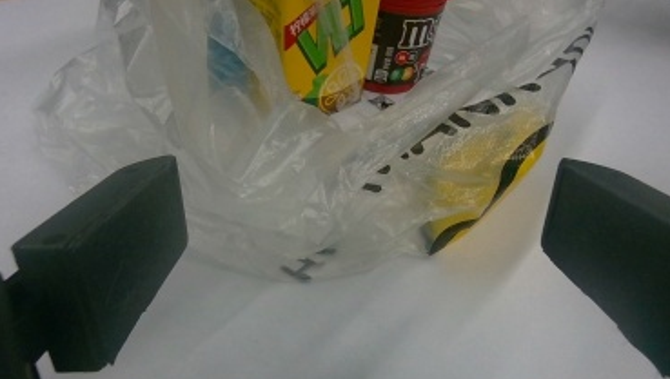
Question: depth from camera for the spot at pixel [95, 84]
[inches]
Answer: about 8.2 in

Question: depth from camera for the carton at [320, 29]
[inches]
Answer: about 8.2 in

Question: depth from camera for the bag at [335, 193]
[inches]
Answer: about 6.1 in

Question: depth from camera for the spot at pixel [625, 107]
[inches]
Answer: about 12.3 in

